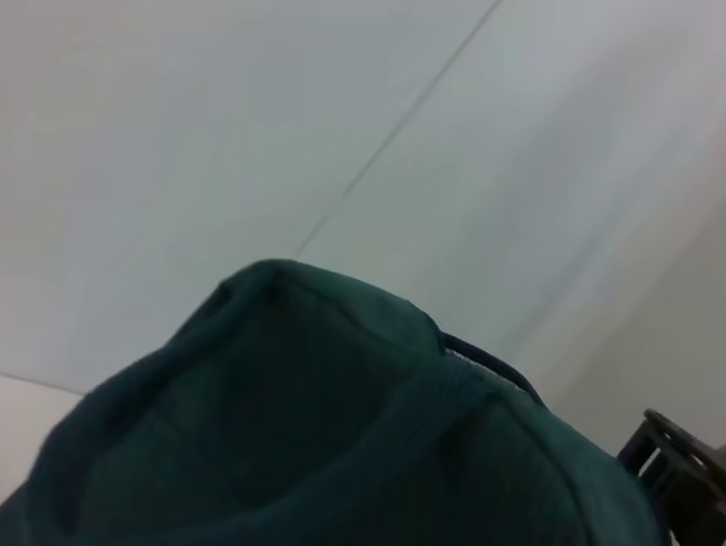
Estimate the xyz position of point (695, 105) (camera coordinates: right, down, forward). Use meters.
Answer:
(0.411, -0.207, 1.113)

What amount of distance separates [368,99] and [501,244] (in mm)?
366

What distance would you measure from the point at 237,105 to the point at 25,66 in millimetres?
146

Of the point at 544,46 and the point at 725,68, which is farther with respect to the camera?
the point at 725,68

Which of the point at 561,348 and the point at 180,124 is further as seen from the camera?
the point at 561,348

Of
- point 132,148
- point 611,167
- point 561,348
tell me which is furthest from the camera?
point 561,348

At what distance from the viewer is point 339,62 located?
0.58m

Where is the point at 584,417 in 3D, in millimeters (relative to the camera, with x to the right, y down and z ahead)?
(380, 248, 1517)

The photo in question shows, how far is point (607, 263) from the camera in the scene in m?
1.25

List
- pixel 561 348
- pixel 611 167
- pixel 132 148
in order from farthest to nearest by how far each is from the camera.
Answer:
pixel 561 348 → pixel 611 167 → pixel 132 148

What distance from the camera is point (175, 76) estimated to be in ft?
1.61

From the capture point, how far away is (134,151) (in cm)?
50.3

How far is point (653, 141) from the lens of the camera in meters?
1.08

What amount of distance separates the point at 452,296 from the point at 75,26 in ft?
1.92

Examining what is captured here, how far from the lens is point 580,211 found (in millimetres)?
1057

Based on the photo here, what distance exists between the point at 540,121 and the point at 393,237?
7.52 inches

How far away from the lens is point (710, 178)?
4.478 ft

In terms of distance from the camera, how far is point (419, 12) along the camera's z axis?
0.61m

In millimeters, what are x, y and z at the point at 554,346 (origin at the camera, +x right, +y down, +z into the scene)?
(285, 110, 1314)

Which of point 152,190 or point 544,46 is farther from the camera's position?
point 544,46

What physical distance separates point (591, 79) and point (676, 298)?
79.4 centimetres

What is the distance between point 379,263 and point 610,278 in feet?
2.06

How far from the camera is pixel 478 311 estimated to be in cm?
101.8
